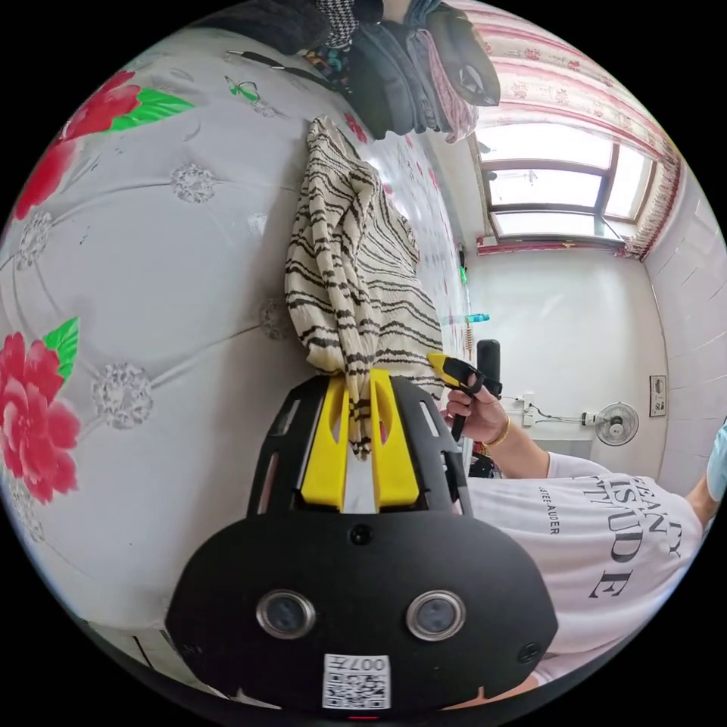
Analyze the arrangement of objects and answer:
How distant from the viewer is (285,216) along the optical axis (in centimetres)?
15.2

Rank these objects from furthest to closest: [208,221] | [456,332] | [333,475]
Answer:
[456,332] > [208,221] > [333,475]

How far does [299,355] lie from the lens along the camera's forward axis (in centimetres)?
17.0

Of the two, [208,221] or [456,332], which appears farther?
[456,332]

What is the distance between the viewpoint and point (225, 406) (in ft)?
0.38

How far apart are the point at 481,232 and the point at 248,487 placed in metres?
2.82

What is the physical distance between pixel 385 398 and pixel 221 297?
0.12 m

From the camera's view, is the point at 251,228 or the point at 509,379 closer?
the point at 251,228

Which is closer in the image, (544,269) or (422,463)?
(422,463)

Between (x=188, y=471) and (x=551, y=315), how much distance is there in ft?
9.27

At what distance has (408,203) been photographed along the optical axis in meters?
0.50

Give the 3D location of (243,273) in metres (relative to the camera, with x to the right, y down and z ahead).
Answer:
(-0.086, -0.066, 0.125)

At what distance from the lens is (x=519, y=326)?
1.97 metres

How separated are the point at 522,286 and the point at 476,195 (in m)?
1.13

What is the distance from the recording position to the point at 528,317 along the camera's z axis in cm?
192.5

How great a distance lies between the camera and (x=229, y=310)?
11.9 cm

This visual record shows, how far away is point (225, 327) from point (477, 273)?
9.244 feet

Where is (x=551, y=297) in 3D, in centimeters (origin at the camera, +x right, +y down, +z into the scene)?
(208.3, -81.0, 176.9)

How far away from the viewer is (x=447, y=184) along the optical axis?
1420mm

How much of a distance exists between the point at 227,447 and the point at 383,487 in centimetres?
10.7

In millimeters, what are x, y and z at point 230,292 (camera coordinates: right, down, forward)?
(-90, -50, 118)

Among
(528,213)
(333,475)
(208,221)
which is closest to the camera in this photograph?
(333,475)

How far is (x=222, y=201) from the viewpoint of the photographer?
0.10m
